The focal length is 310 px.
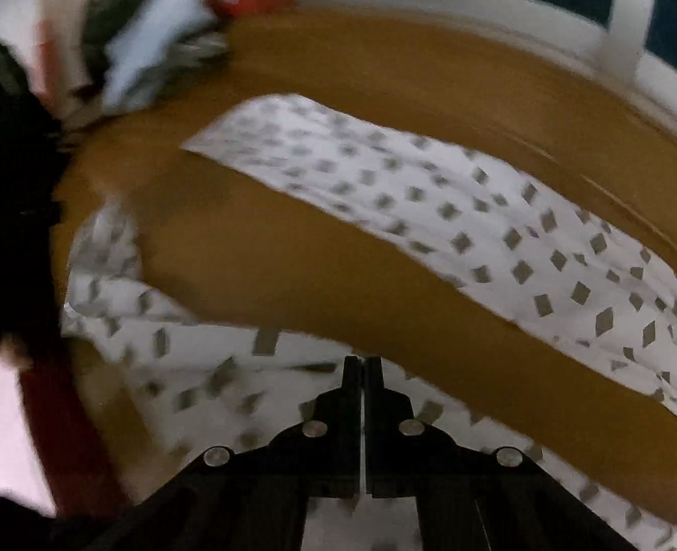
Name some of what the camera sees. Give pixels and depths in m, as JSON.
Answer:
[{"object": "garment", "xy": [457, 217], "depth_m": 0.188}, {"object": "table", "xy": [304, 259], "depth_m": 0.187}]

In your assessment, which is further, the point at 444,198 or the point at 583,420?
the point at 444,198

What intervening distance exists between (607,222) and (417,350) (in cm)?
17.8

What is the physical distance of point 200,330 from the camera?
15.0 cm

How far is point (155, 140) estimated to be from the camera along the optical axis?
32.2cm

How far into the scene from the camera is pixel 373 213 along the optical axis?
19.9cm

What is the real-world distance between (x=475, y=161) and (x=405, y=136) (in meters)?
0.062

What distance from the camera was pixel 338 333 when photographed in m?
0.159

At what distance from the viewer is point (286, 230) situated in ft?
0.660

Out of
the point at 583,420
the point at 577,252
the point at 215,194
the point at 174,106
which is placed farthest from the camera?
the point at 174,106

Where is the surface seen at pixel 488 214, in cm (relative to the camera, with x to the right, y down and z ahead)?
(9.8, -4.0, 18.6)

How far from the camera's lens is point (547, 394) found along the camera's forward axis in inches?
4.88

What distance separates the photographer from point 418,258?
17.7 centimetres

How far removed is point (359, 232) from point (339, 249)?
0.018 meters

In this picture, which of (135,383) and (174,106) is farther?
(174,106)

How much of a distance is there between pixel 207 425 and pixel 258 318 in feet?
0.214

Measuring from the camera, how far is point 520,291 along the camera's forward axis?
0.513 feet

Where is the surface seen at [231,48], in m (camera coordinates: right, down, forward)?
(-0.188, -0.386, 0.408)
